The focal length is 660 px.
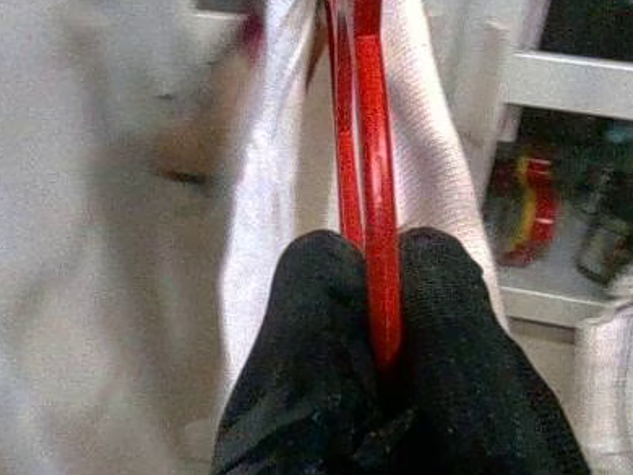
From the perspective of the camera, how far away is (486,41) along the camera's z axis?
0.686 metres

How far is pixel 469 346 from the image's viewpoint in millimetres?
67

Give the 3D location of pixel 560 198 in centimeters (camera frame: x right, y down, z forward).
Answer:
(34.1, -5.5, 90.8)

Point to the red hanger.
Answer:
[367, 127]

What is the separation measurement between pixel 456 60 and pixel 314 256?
678mm

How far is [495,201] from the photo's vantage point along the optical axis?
92.9cm

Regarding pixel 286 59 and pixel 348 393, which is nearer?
pixel 348 393

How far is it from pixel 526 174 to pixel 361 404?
2.877 feet

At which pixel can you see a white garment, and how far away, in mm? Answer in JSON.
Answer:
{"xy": [281, 80], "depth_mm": 138}

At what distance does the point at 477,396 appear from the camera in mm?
62

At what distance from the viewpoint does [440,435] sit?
0.062 meters

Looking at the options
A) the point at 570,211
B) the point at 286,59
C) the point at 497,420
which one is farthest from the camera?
the point at 570,211

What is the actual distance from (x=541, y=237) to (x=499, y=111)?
266 millimetres

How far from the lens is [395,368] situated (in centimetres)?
7.1

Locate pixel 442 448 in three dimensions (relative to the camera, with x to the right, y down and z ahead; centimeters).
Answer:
(1.2, 1.9, 6.1)

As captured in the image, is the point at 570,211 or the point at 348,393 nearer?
the point at 348,393

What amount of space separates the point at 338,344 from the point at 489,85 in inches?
27.93

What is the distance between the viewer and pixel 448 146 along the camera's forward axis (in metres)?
0.126

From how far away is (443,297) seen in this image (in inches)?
2.94
